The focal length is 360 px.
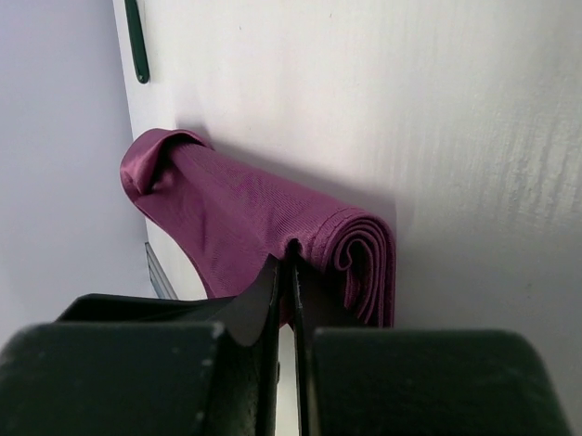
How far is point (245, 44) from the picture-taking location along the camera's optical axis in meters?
0.173

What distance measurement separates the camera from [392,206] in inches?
4.44

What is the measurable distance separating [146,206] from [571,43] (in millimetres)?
270

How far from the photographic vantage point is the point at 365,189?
0.122m

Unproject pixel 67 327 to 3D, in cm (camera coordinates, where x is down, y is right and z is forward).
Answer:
(1.0, -2.1, 3.4)

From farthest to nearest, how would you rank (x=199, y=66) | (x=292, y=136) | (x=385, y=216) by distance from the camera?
1. (x=199, y=66)
2. (x=292, y=136)
3. (x=385, y=216)

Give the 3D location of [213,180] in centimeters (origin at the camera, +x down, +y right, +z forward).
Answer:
(-2.0, -4.1, 19.1)

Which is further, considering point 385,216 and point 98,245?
point 98,245

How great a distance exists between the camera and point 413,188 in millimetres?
104

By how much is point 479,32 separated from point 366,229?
2.33 inches

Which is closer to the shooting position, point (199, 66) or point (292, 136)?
point (292, 136)

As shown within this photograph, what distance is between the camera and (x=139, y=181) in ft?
0.885

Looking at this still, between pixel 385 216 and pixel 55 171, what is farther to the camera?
pixel 55 171

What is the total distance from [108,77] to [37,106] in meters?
0.105

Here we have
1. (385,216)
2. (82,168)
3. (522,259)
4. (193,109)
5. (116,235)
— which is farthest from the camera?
(116,235)

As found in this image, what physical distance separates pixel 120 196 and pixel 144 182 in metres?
0.388

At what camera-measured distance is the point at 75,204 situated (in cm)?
58.2

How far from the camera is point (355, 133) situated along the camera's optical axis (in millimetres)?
120

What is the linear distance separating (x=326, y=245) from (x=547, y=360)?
0.085m

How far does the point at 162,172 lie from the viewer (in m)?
0.271

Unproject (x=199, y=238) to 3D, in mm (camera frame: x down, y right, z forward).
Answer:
(13, -56, 222)

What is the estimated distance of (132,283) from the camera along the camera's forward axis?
677 mm

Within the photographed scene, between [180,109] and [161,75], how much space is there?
0.176 feet
